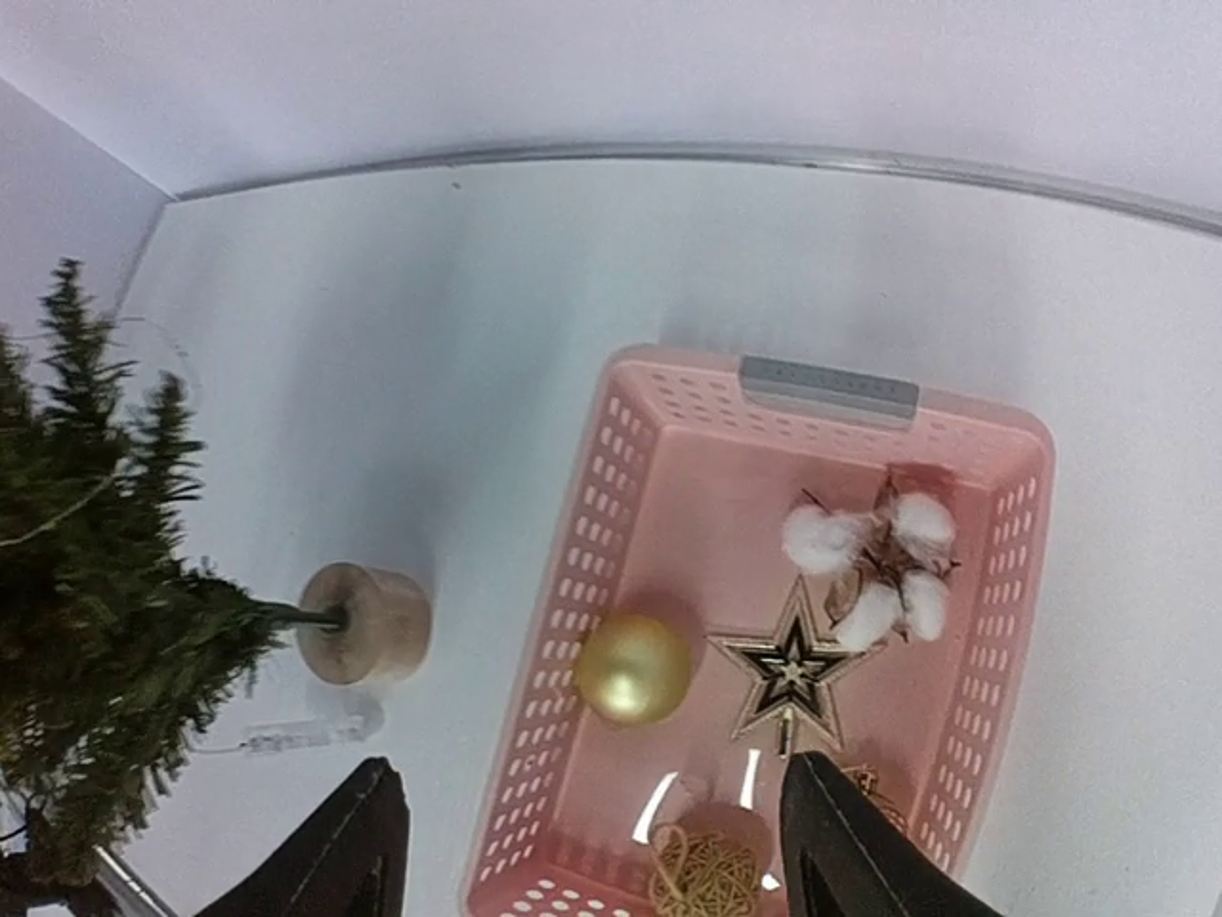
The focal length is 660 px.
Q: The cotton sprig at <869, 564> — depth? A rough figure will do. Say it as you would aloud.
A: twelve inches
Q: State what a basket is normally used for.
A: Holding and storing items
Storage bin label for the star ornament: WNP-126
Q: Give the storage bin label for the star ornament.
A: The storage bin label for the star ornament is WNP-126.
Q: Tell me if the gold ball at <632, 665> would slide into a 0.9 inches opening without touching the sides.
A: no
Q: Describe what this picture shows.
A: A gripper is positioned over a white surface with a pink basket of decorations, including a star, a gold ball and a cotton sprig, next to a small artificial tree.
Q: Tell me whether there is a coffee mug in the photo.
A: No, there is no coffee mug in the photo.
